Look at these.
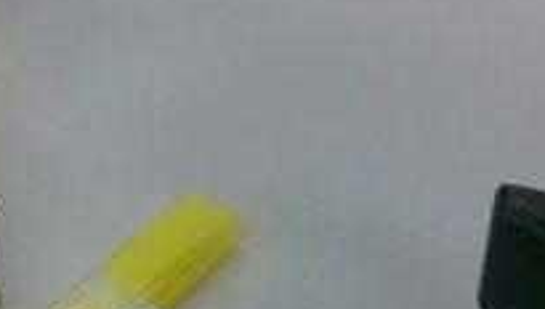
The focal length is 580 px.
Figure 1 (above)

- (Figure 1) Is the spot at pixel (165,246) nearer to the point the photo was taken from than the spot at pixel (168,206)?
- Yes.
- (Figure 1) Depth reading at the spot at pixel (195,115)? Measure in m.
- Its depth is about 0.235 m.
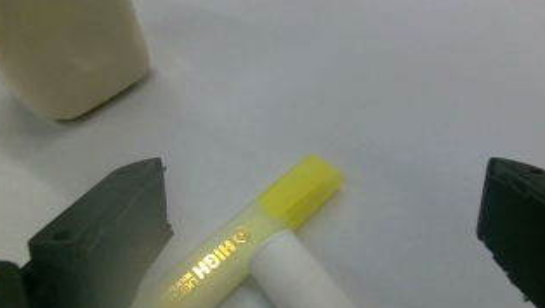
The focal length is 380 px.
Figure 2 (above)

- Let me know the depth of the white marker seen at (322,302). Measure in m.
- The white marker seen at (322,302) sits about 0.138 m away.
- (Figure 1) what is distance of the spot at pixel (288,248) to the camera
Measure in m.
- Its depth is about 0.191 m.
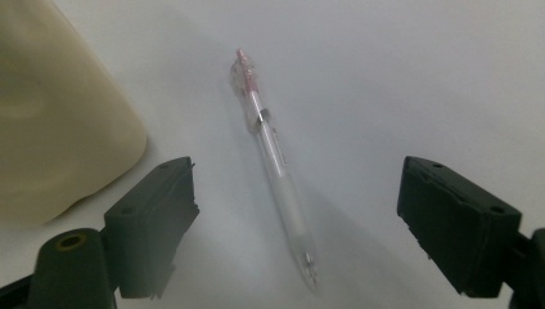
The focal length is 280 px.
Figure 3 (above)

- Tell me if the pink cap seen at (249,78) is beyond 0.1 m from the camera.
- Yes.
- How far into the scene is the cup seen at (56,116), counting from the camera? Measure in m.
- 0.099 m, roughly.
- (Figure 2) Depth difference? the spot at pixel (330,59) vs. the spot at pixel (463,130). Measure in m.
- It's 0.051 m farther away.
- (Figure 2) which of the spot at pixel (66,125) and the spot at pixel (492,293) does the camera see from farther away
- The spot at pixel (66,125), it's more distant.
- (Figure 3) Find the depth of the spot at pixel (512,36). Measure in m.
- It's about 0.192 m away.
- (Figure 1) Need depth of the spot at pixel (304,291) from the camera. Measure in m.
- The spot at pixel (304,291) sits about 0.180 m away.
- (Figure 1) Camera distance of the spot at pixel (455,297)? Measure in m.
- The camera is 0.183 m from the spot at pixel (455,297).
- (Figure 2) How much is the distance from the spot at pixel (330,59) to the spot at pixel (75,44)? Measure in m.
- Just about 0.159 m.
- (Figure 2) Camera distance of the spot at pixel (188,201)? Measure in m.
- Approximately 0.197 m.
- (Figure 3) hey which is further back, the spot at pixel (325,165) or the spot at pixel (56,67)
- The spot at pixel (325,165) is the farther one.
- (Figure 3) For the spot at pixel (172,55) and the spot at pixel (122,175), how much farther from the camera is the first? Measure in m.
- 0.038 m, approximately.
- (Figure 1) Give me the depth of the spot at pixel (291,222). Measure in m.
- Depth: 0.199 m.
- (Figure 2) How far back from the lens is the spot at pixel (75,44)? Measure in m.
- Roughly 0.210 m from the viewpoint.
